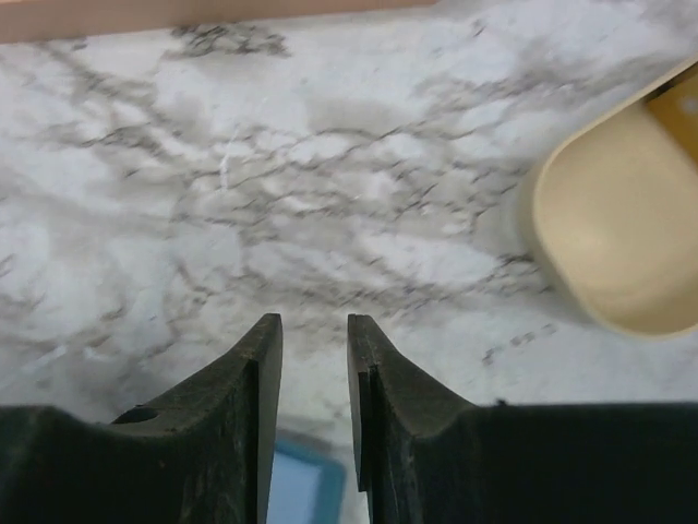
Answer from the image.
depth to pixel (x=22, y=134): 277 mm
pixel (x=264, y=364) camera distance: 104 mm
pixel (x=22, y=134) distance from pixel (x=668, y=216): 366 mm
